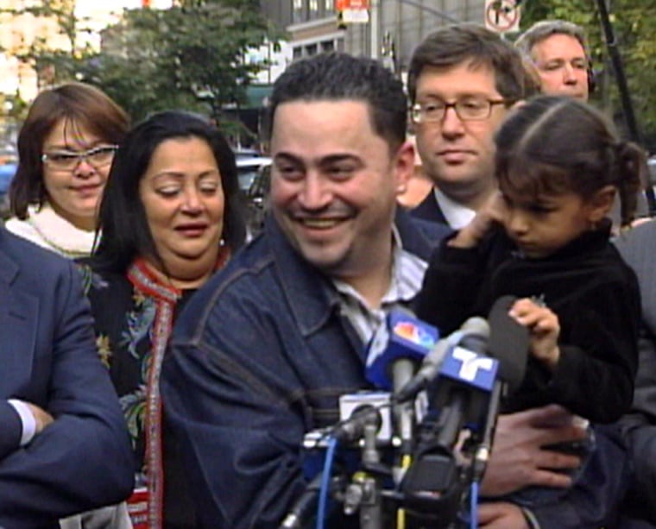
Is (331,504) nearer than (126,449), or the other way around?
(331,504)

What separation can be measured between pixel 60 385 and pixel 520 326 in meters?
1.53

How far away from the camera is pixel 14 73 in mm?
28031

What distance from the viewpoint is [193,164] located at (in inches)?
189

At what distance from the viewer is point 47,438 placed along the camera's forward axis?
3.37 meters

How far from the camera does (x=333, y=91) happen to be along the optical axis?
3188mm

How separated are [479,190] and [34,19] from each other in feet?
78.1

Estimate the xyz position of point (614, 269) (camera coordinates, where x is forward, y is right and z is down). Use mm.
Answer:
(3127, 625, 11)

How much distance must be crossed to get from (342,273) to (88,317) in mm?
781

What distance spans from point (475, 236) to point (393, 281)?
0.95ft

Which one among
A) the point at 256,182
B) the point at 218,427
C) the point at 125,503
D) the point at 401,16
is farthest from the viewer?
the point at 401,16

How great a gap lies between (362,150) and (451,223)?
59.4 inches

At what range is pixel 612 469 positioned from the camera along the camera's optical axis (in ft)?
10.8

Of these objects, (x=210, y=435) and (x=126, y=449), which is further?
(x=126, y=449)

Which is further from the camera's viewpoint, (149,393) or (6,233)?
(149,393)

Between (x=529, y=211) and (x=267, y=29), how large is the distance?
30708mm

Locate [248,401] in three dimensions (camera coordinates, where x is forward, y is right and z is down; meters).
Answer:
(2.96, -0.17, 0.28)

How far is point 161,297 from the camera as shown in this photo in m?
4.59

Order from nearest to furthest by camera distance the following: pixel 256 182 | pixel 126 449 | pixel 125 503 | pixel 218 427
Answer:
1. pixel 218 427
2. pixel 126 449
3. pixel 125 503
4. pixel 256 182

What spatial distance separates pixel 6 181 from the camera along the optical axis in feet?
63.1

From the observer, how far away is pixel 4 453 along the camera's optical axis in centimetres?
332

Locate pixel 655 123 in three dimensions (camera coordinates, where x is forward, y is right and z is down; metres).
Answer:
(37.19, 8.51, -3.66)

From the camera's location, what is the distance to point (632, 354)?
308 centimetres
